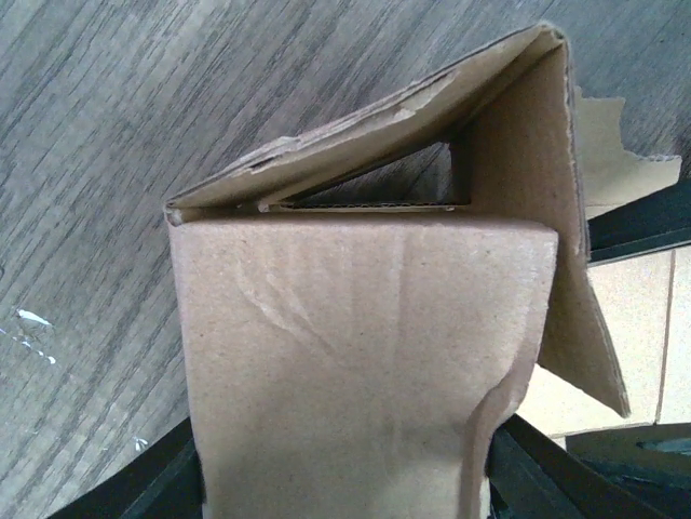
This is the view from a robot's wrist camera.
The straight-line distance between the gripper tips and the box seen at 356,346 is 1.4 in.
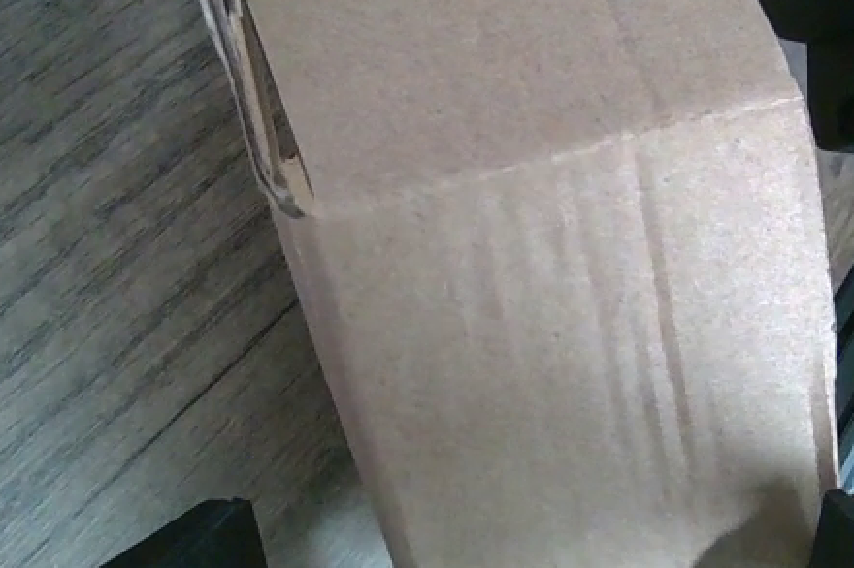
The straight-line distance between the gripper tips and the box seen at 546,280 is 1.5 in.
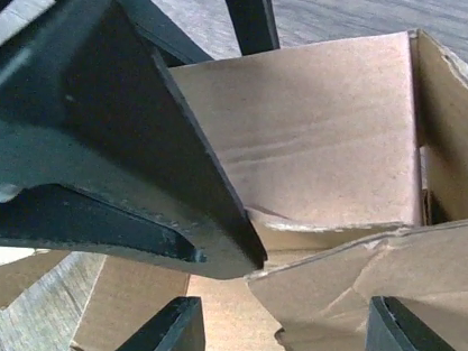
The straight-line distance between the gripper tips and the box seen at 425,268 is 1.3 in.
